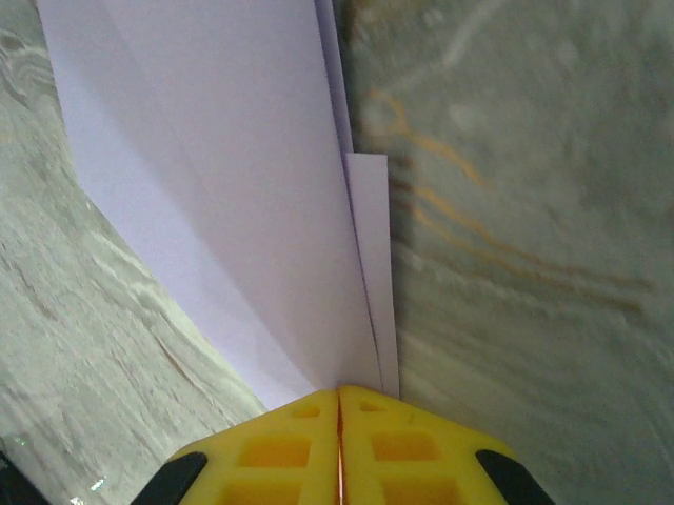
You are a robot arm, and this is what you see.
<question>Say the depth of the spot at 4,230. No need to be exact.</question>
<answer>18 cm</answer>
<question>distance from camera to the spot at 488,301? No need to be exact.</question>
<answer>7 cm</answer>
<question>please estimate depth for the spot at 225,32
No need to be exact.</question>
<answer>8 cm</answer>
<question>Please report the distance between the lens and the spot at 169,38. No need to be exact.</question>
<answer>9 cm</answer>
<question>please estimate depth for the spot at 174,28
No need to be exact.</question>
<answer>9 cm</answer>
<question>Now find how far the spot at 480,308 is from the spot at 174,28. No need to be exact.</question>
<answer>8 cm</answer>
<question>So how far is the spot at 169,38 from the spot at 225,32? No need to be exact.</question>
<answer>2 cm</answer>
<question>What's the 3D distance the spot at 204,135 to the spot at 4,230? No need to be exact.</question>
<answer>15 cm</answer>
